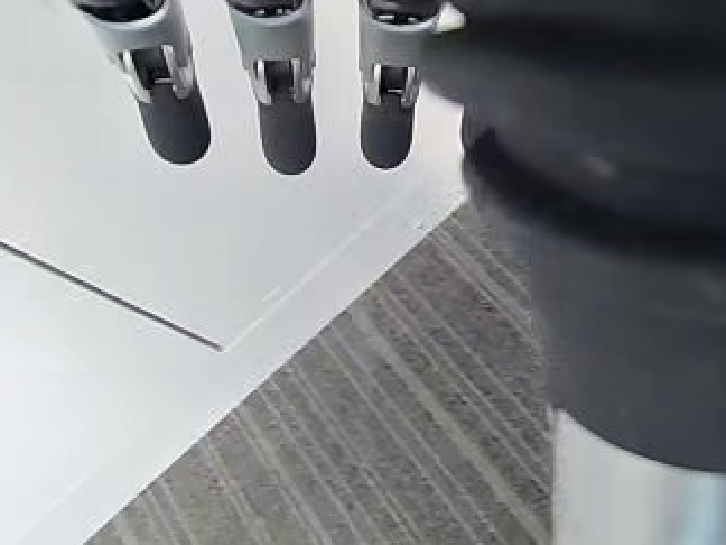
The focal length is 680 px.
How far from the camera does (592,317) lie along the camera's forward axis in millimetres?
61

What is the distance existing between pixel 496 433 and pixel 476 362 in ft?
0.210

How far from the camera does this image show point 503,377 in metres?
0.601

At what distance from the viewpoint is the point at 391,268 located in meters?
0.667

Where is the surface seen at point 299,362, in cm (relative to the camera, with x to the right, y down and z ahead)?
(-6.0, 8.5, 68.2)

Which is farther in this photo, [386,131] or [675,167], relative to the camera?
[386,131]

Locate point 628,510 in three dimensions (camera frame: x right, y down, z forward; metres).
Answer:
(0.029, 0.025, 0.073)

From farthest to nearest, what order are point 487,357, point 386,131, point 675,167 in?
point 487,357 > point 386,131 > point 675,167

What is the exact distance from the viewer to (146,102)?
167 mm

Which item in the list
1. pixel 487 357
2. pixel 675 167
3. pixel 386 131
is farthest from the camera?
pixel 487 357

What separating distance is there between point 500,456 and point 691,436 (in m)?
0.548

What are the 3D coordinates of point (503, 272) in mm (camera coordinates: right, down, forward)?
(131, 0, 623)

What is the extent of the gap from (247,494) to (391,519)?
14.4cm

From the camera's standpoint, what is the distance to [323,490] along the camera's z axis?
642 mm

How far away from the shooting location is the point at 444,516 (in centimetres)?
59.3

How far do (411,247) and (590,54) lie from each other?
2.014 feet

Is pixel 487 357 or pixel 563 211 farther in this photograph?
pixel 487 357

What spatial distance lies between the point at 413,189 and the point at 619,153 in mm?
557

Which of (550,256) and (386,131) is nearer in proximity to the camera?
(550,256)

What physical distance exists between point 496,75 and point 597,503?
0.049 meters

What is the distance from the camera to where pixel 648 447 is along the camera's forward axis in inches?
2.61

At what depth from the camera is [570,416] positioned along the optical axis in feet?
0.233

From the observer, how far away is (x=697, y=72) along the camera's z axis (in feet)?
0.150
